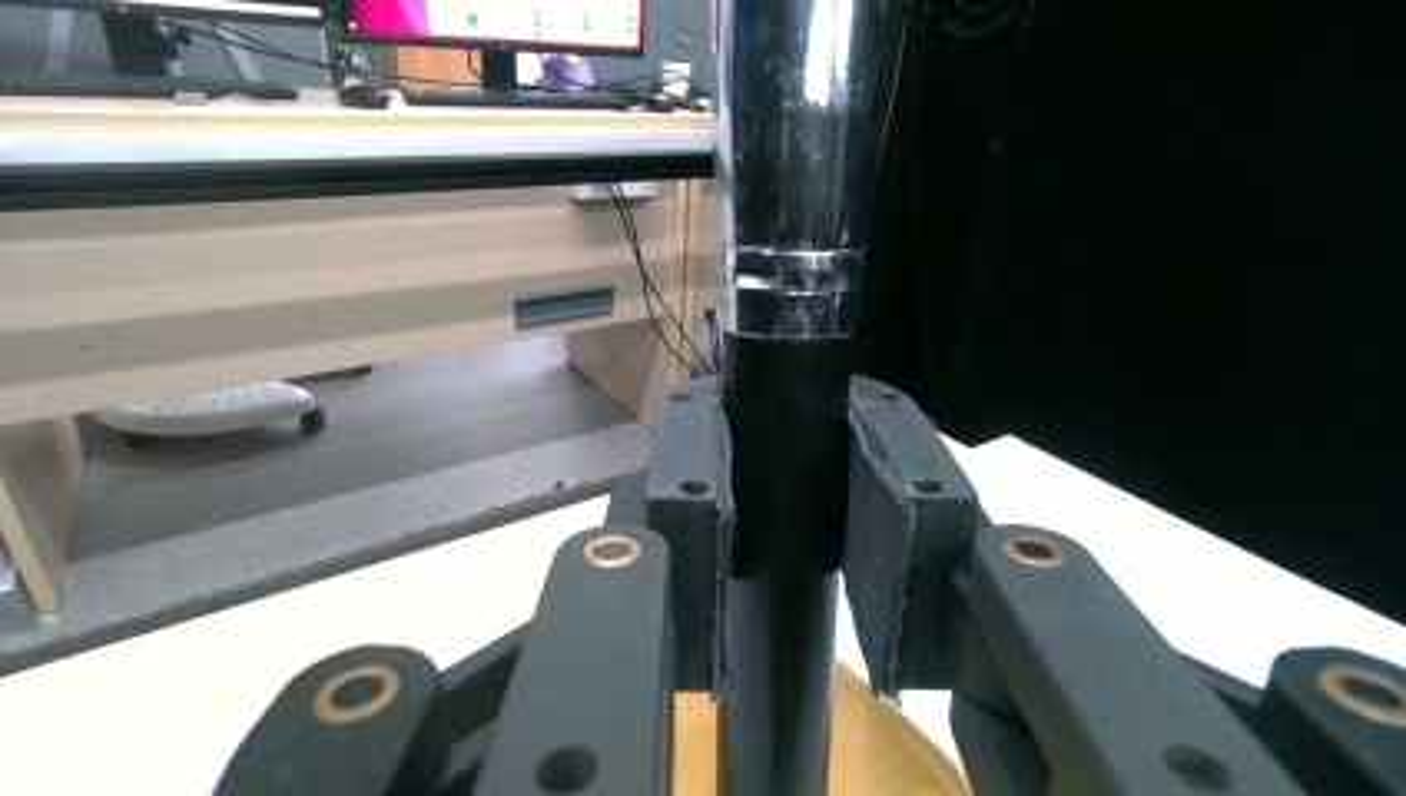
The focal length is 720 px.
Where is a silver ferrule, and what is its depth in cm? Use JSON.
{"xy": [807, 51], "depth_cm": 8.1}
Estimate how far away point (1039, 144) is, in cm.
122.0
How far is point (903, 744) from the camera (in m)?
0.13
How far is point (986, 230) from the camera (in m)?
1.35
